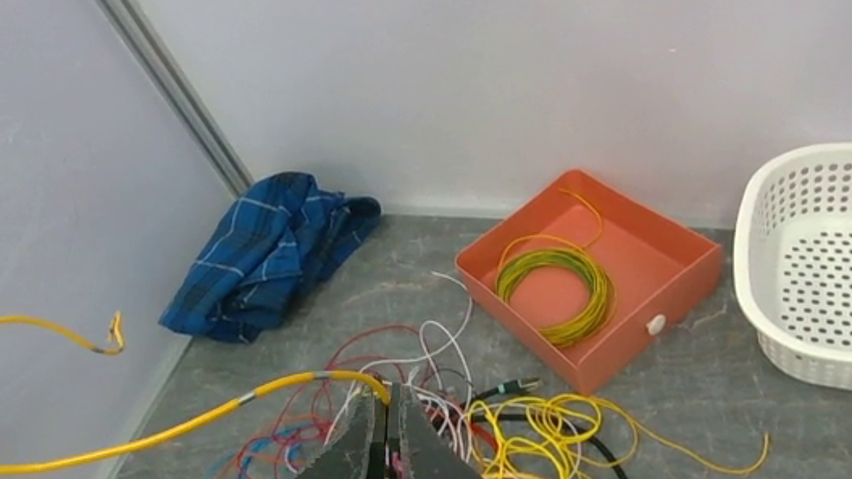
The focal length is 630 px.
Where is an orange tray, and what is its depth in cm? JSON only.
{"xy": [660, 300], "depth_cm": 58.0}
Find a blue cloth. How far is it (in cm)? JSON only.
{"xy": [288, 236], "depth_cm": 78.7}
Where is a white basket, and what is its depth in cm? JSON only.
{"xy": [825, 241], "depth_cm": 61.8}
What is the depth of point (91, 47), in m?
0.738
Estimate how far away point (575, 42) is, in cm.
59.9
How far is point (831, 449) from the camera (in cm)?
51.3
